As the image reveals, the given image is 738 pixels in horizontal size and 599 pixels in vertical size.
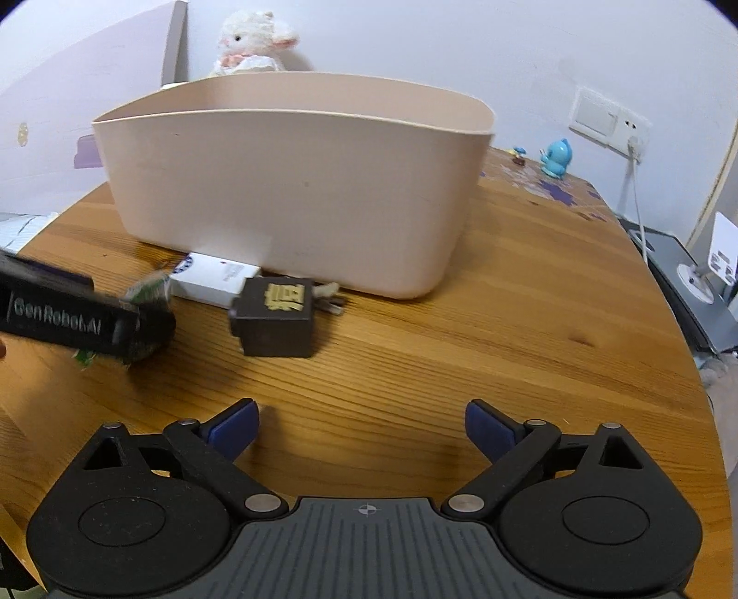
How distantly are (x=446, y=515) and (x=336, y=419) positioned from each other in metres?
0.116

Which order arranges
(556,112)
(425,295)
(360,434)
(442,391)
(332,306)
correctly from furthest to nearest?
(556,112) → (425,295) → (332,306) → (442,391) → (360,434)

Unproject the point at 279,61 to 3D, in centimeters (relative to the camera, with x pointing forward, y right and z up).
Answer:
(47.2, -15.8, 46.7)

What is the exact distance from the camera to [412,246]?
18.6 cm

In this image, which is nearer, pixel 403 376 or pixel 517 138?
pixel 403 376

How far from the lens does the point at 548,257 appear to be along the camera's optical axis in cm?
29.8

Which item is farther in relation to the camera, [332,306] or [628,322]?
[628,322]

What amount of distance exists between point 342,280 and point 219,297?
80 mm

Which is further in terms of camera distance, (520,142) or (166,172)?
(520,142)

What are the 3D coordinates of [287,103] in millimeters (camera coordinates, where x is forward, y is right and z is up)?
(310, -87, 235)

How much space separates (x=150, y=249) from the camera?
0.249 m

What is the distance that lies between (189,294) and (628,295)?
0.391 metres

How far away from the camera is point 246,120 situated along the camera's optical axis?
14.0 cm

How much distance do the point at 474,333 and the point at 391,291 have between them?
6.1cm

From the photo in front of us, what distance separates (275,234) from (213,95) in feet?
0.836

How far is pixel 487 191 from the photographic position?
1.275 ft

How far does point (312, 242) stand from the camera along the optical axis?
0.195 meters

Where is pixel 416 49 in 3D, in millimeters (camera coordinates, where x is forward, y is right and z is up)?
(457, 84, 477)

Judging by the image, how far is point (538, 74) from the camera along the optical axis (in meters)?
0.431

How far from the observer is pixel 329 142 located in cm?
14.4

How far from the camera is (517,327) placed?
0.741 ft

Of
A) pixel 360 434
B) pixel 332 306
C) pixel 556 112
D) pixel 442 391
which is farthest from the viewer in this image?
pixel 556 112

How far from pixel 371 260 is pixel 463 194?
6.5 cm
